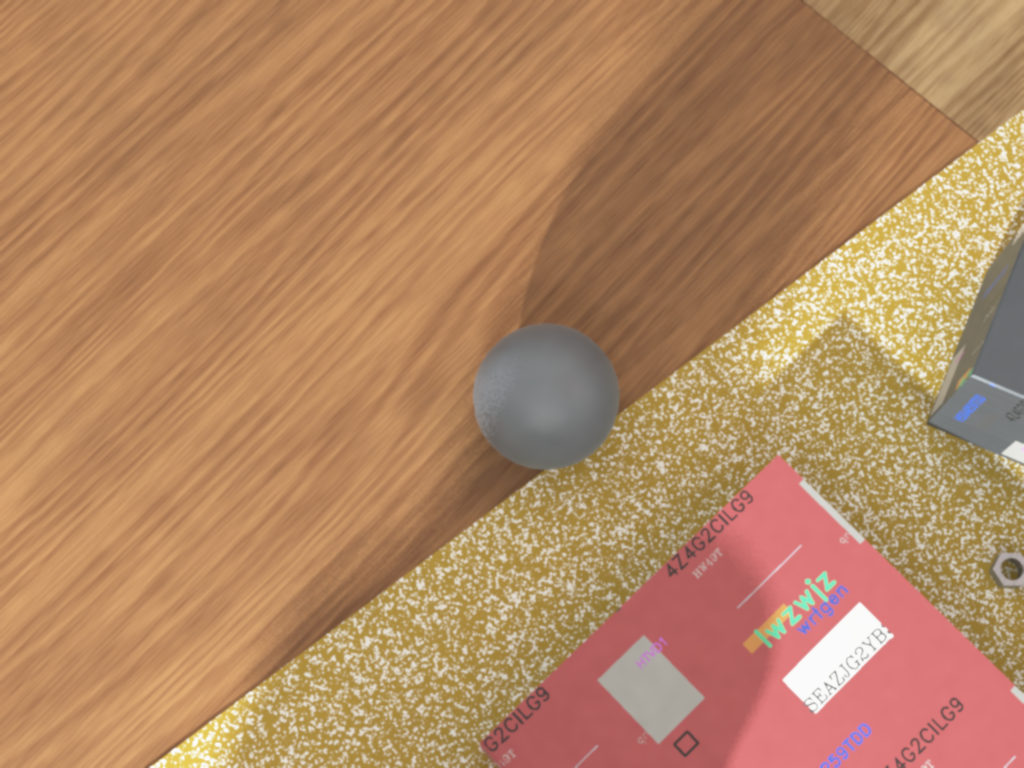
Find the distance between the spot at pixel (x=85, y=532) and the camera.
26.1 inches
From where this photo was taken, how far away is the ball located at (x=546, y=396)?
24.4 inches
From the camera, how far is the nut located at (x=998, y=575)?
25.6 inches
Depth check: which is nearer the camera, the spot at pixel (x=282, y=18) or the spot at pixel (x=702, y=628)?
the spot at pixel (x=702, y=628)
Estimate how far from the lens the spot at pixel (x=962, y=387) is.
24.4 inches
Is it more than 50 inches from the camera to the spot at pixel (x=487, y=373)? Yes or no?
no
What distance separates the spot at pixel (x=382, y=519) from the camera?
26.2 inches
